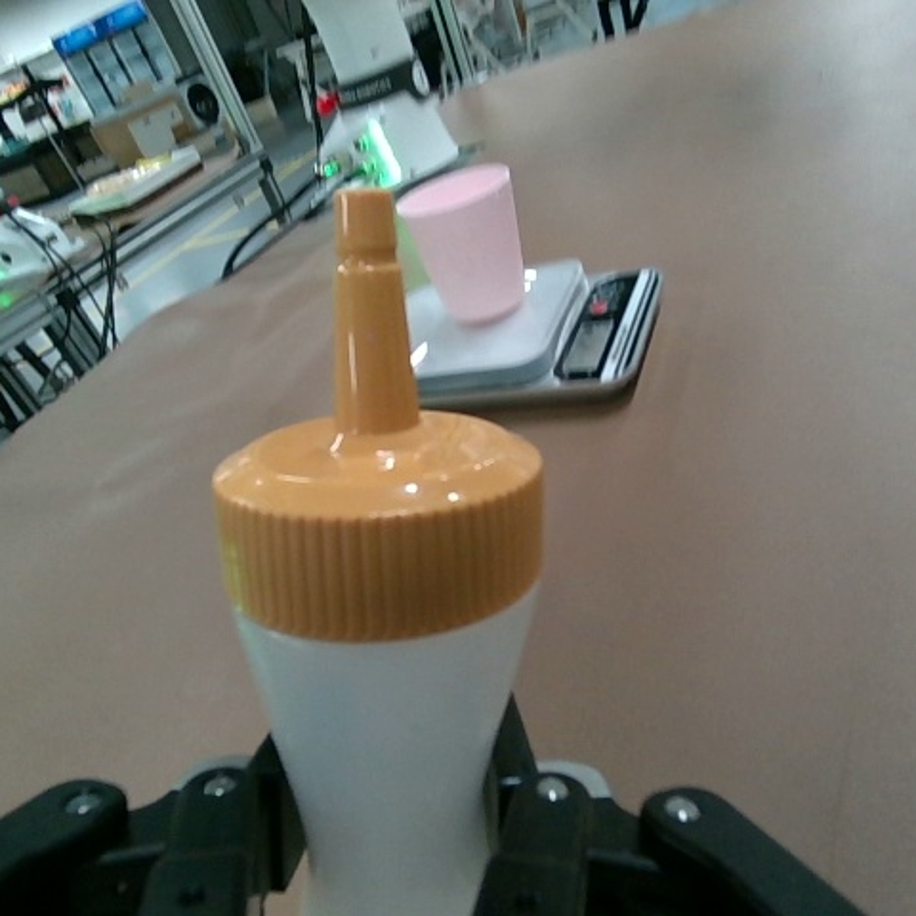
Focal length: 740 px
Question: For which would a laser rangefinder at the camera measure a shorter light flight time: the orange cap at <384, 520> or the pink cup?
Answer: the orange cap

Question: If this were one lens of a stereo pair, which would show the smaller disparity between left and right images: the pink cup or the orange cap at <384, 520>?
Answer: the pink cup

